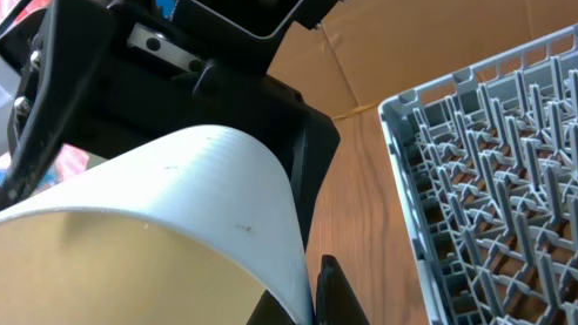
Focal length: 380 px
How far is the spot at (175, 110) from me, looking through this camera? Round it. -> 18 centimetres
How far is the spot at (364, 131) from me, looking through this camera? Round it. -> 81 centimetres
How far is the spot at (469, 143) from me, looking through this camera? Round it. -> 57 centimetres
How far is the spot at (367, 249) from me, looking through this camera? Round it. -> 56 centimetres
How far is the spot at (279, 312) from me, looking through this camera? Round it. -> 7 centimetres
